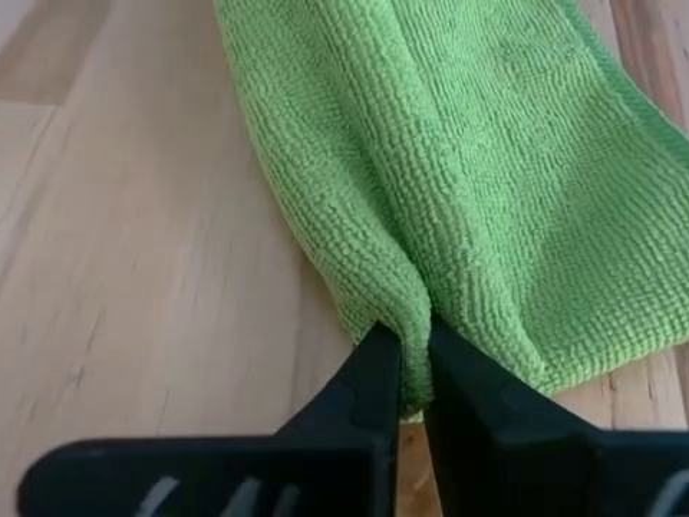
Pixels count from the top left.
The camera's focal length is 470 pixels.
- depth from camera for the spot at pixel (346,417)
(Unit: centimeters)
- Depth: 6.2 cm.
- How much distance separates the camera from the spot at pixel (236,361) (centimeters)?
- Estimated at 11.2 cm.
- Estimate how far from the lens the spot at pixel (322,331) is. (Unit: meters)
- 0.113 m from the camera.
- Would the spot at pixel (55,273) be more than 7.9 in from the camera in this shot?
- nope
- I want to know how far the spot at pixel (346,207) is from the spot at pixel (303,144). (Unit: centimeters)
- The distance is about 2.4 cm.
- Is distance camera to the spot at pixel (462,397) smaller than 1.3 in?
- nope
